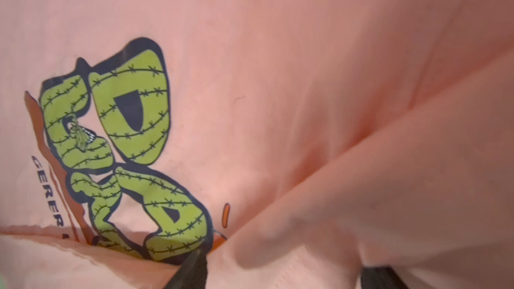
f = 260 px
in-plane offset from the gripper axis to the cloth @ [276, 61]: 0 cm left, 6 cm up.
range to the cloth @ [276, 61]: 11 cm.
